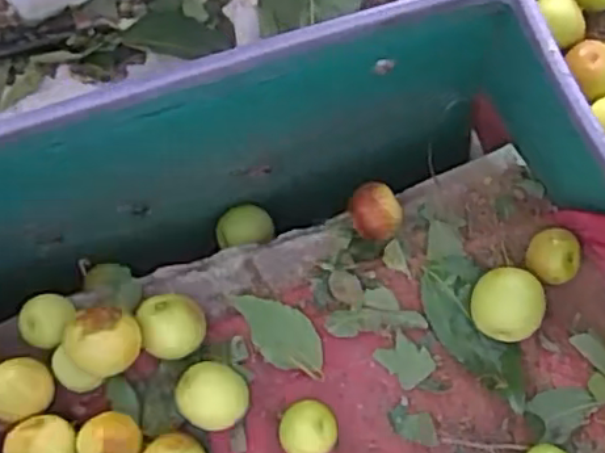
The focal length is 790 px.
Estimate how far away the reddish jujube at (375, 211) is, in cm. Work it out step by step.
Edge pixels: (376, 181), (376, 241)
Actual size: about 3.4 cm
Apparent size = 241 - 181 = 60 px
Depth = focal length * actual size / apparent size = 790 * 3.4 / 60 = 44.8 cm
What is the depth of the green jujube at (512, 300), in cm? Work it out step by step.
Edge pixels: (469, 304), (546, 304)
Actual size: about 4.2 cm
Apparent size = 546 - 469 = 77 px
Depth = focal length * actual size / apparent size = 790 * 4.2 / 77 = 43.1 cm
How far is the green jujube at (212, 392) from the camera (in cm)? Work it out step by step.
Edge pixels: (174, 396), (250, 396)
Actual size: about 3.9 cm
Apparent size = 250 - 174 = 76 px
Depth = focal length * actual size / apparent size = 790 * 3.9 / 76 = 40.5 cm
